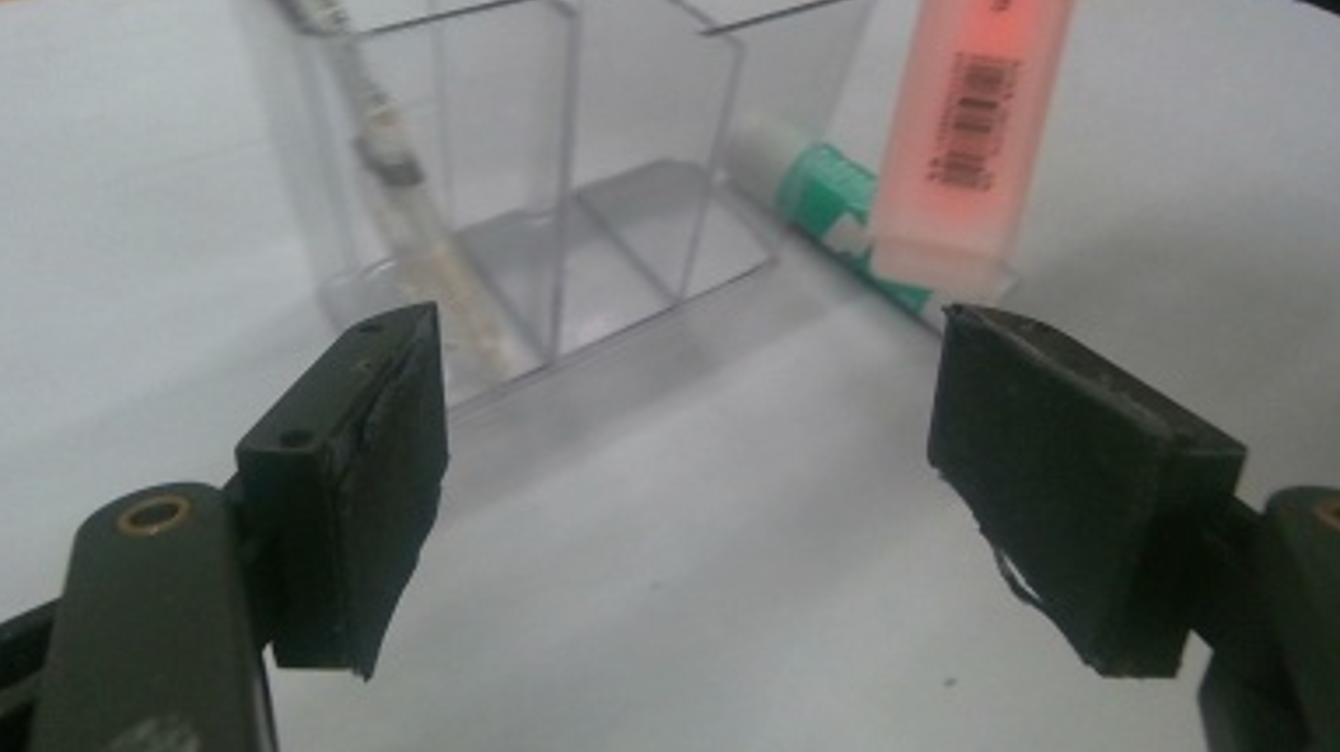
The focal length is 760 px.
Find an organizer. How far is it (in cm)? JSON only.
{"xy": [579, 50], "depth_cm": 13.1}
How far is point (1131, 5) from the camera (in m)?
0.387
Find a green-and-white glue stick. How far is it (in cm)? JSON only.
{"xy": [795, 176], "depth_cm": 20.3}
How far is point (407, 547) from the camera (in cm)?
8.5
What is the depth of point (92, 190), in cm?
23.0
